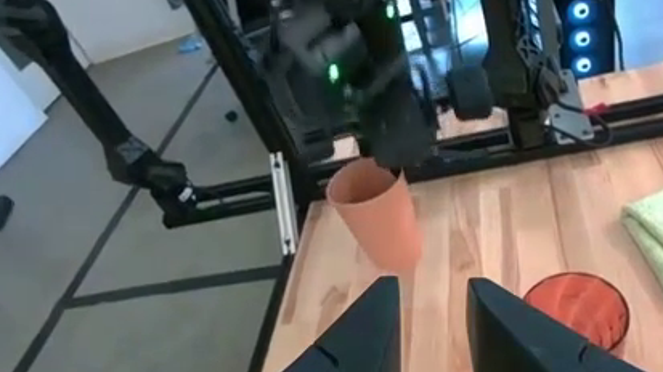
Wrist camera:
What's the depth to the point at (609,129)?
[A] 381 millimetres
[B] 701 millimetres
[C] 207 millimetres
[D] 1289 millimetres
[B] 701 millimetres
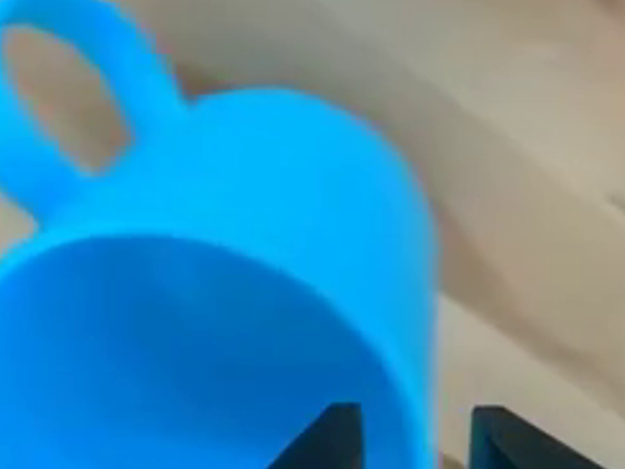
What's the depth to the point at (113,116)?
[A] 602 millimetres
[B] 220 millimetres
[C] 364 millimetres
[B] 220 millimetres
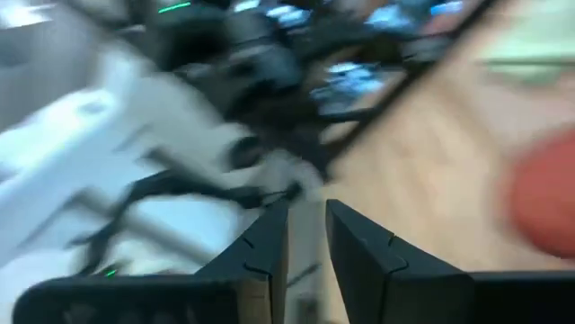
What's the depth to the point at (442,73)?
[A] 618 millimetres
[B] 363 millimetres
[A] 618 millimetres
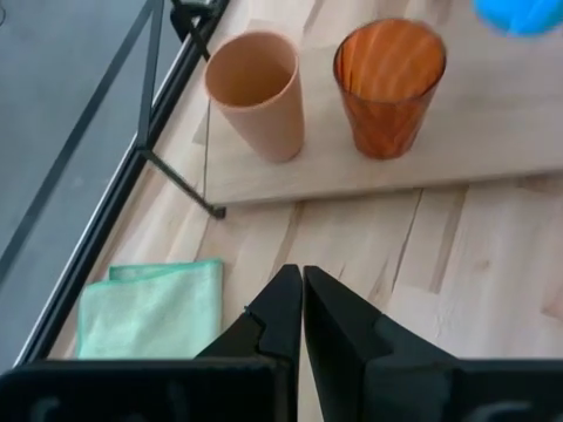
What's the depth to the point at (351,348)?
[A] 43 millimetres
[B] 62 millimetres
[B] 62 millimetres
